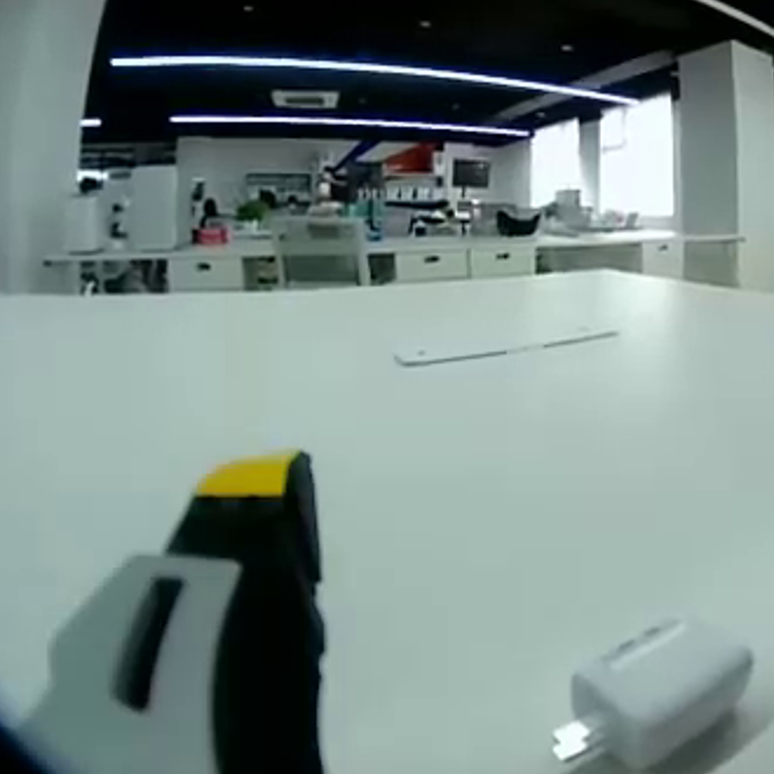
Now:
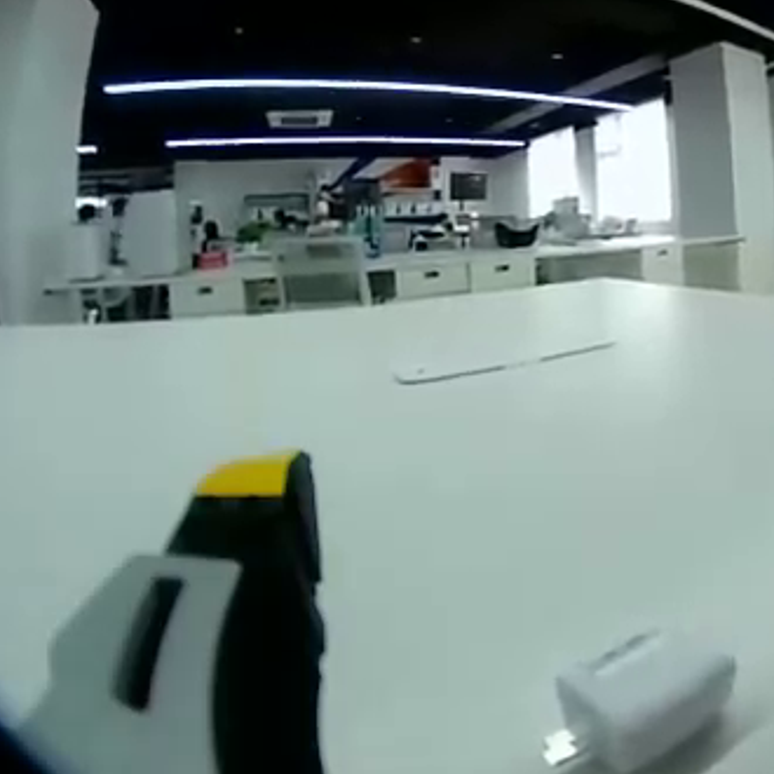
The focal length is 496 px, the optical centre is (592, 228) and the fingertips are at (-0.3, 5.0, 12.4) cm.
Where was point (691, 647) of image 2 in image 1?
[709, 638]
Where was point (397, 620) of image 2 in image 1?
[397, 611]
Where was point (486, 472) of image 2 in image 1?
[489, 458]
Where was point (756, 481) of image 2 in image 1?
[760, 477]
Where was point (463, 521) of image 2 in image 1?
[465, 509]
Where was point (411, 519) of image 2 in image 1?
[412, 506]
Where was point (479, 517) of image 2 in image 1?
[482, 504]
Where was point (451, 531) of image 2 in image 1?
[453, 518]
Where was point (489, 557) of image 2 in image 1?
[492, 546]
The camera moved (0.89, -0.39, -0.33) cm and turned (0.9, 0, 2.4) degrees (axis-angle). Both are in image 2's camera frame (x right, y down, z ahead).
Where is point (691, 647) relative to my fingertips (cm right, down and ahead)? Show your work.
Match in image 1: (709, 638)
Lens distortion: too large to triangulate
Depth by eye: about 14.2 cm
Right of the camera: about 4.0 cm
Down from the camera: about 16.8 cm
From the fingertips = (right, down, depth) - fingertips = (4.0, 16.8, 14.2) - (-0.3, 5.0, 12.4) = (4.3, 11.8, 1.8) cm
Would closing now pinch that exact spot? no
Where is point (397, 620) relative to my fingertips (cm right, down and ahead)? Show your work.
Match in image 1: (397, 611)
Lens distortion: too large to triangulate
Depth by eye: about 15.4 cm
Right of the camera: about -8.6 cm
Down from the camera: about 17.3 cm
From the fingertips = (right, down, depth) - fingertips = (-8.6, 17.3, 15.4) - (-0.3, 5.0, 12.4) = (-8.3, 12.3, 3.0) cm
Would closing now pinch that exact spot? no
